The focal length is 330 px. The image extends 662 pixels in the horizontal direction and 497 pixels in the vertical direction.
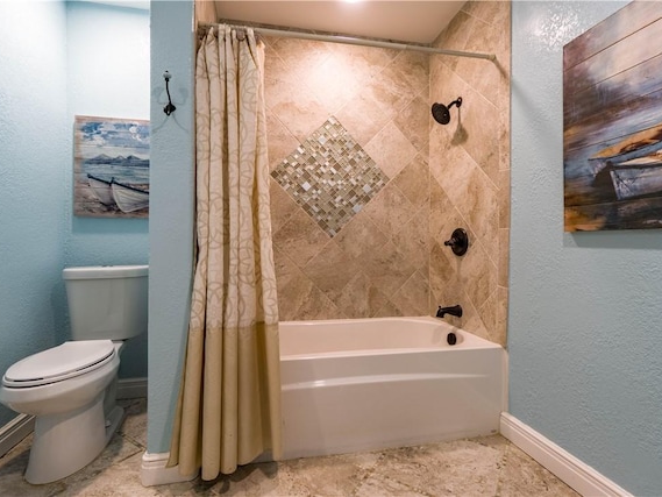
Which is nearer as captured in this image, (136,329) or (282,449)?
(282,449)

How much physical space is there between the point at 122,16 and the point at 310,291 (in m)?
2.13

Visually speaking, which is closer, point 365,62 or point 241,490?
point 241,490

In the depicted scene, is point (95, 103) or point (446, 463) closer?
point (446, 463)

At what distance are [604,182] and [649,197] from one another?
163mm

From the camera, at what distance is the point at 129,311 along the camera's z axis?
188 centimetres

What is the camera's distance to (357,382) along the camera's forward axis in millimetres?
1534

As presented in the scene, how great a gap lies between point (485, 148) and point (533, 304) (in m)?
0.88

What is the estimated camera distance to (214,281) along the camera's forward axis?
1315mm

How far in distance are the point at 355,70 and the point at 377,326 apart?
1.77 metres

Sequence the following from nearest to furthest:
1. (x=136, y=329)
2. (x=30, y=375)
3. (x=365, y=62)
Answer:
(x=30, y=375) < (x=136, y=329) < (x=365, y=62)

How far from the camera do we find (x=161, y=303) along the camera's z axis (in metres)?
1.33

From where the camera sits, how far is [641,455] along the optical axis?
3.72 feet

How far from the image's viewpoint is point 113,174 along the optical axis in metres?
2.09

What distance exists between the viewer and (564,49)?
139cm

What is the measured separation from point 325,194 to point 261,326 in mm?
1119

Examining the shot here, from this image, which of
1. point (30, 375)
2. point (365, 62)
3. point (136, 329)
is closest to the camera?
point (30, 375)

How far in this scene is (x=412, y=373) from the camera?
5.25 ft

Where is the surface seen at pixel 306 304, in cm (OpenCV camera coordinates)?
(-17, 38, 227)

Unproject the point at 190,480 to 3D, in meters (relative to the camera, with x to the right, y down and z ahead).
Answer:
(-0.58, 0.95, 1.36)

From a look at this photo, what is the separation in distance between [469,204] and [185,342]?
169 centimetres

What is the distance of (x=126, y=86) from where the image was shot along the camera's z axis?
2.12 m

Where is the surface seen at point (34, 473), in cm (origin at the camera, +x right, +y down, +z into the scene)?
(-119, 90, 132)
